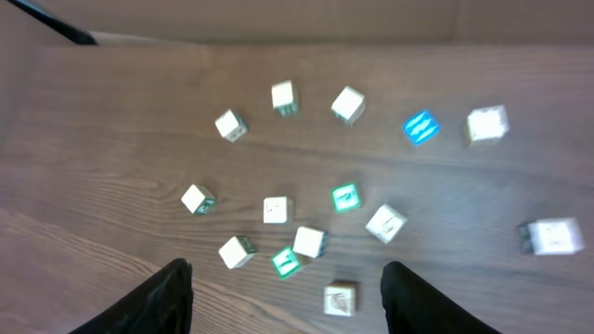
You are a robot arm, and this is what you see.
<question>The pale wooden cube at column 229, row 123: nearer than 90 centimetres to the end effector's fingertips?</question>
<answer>yes</answer>
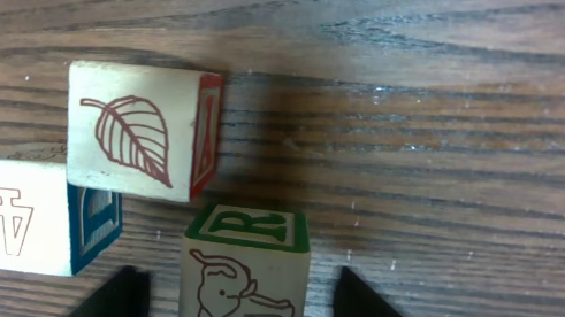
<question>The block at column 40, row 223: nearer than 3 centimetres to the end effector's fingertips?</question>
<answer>no</answer>
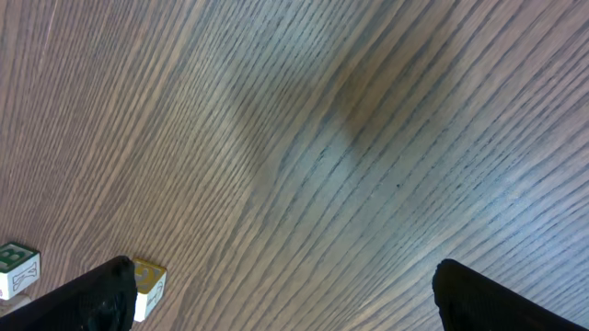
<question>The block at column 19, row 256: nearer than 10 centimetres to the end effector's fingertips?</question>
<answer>no</answer>
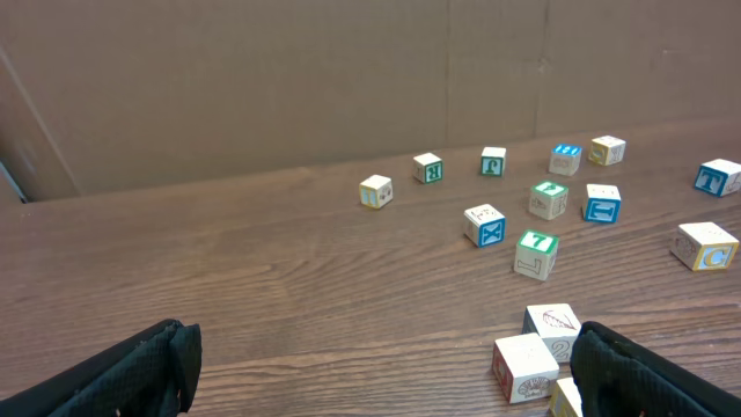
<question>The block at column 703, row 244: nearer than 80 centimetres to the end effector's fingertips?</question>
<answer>yes</answer>
